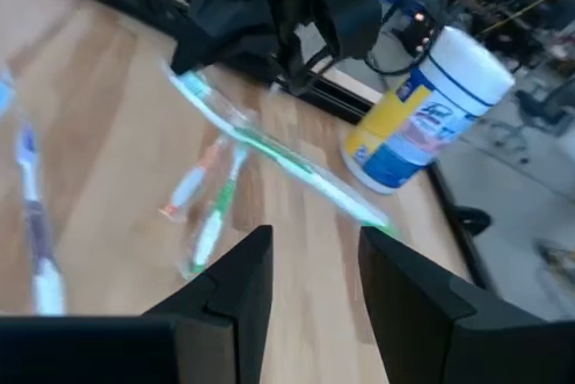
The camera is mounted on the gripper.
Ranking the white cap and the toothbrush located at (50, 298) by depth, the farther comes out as the white cap.
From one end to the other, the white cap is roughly 0.100 metres.
